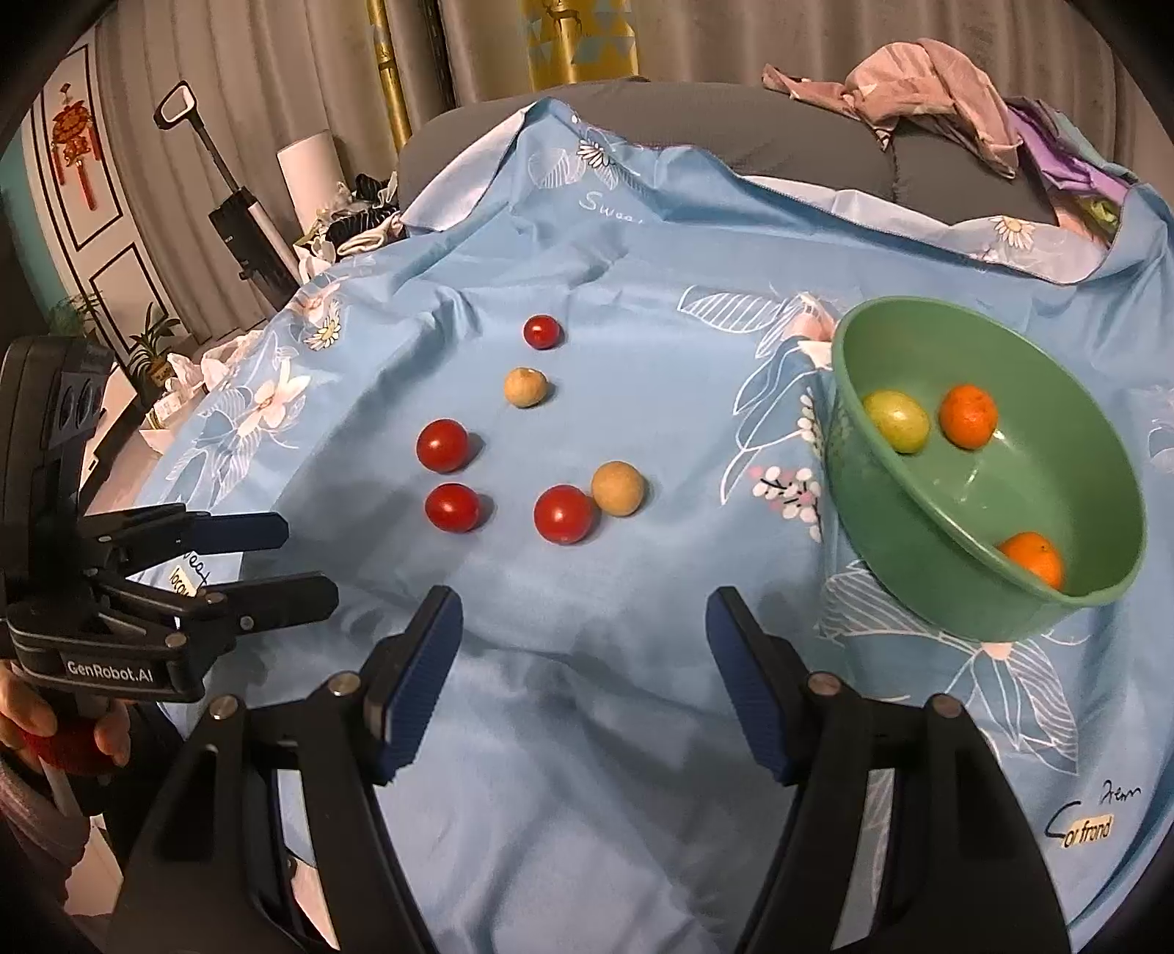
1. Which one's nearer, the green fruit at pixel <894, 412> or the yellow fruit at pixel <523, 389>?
It's the green fruit.
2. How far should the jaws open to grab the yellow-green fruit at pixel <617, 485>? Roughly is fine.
I'd say 26mm.
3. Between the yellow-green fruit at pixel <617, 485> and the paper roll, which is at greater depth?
Looks like the paper roll.
